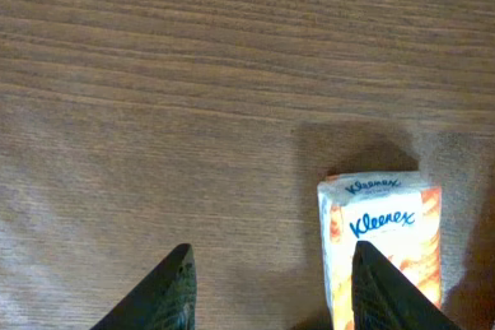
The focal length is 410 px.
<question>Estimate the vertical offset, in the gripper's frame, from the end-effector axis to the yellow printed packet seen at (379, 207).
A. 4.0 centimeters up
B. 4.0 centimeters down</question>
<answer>B</answer>
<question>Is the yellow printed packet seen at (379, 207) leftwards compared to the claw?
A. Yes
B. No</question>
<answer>B</answer>
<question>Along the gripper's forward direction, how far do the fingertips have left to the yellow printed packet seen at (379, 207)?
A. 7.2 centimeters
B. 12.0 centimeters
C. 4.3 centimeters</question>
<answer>A</answer>
